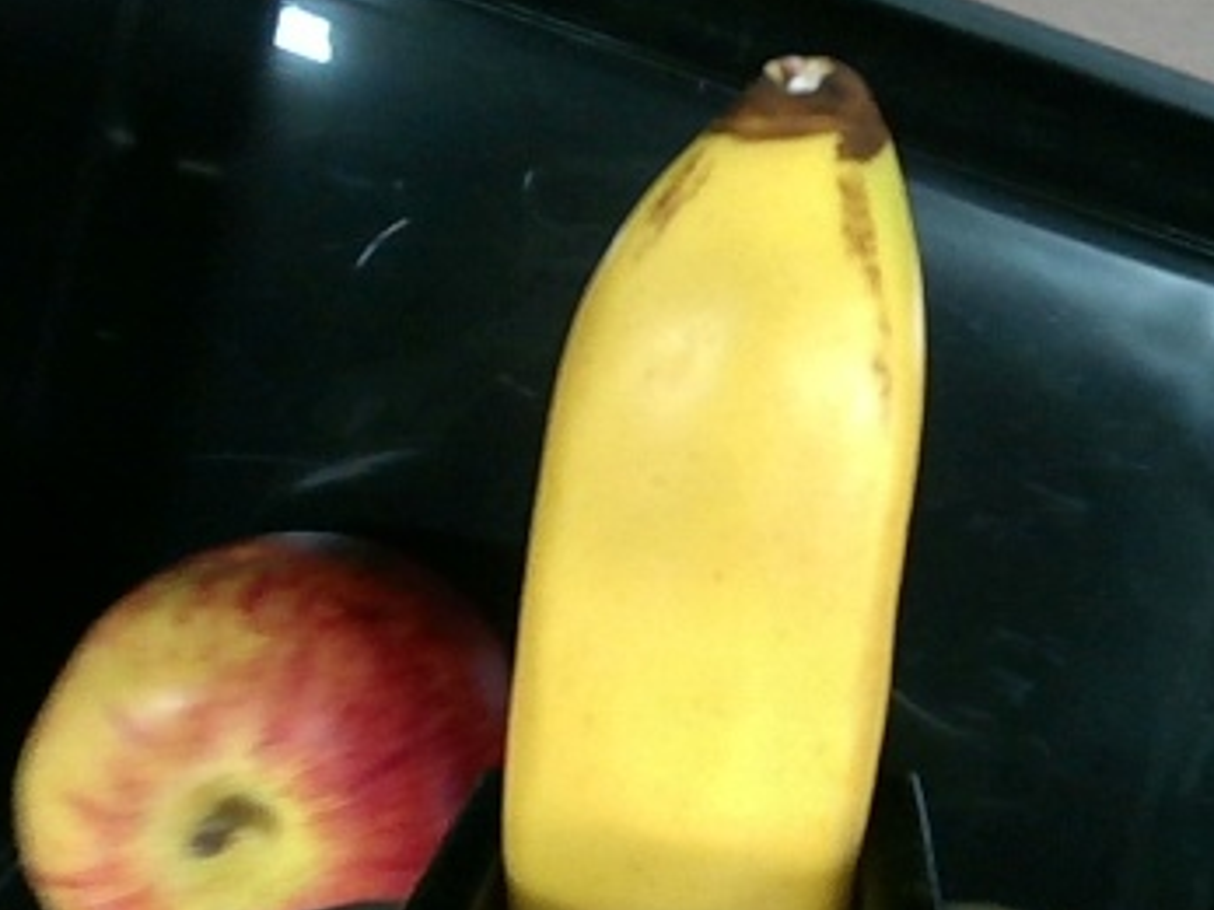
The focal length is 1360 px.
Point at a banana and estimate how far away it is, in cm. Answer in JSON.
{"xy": [715, 558], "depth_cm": 12.7}
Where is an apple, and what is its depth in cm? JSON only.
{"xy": [257, 750], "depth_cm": 18.9}
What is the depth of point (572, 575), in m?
0.129
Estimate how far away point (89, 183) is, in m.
0.243
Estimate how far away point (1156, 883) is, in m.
0.269
